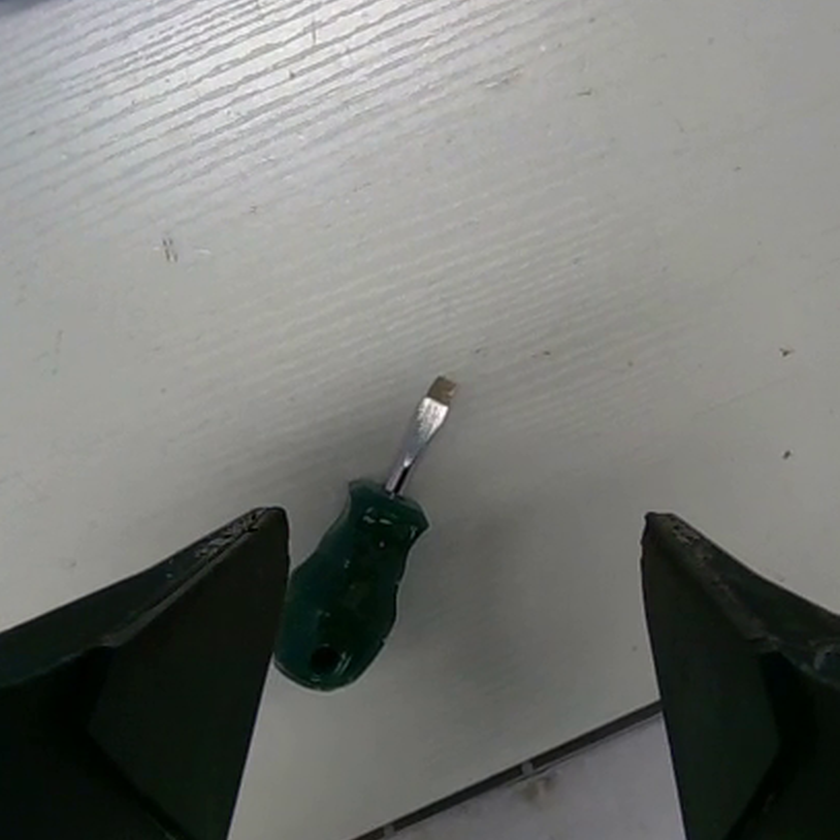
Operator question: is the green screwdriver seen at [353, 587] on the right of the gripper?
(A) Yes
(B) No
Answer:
(B)
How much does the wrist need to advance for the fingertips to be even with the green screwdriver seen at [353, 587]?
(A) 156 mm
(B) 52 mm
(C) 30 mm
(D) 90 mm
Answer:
(C)
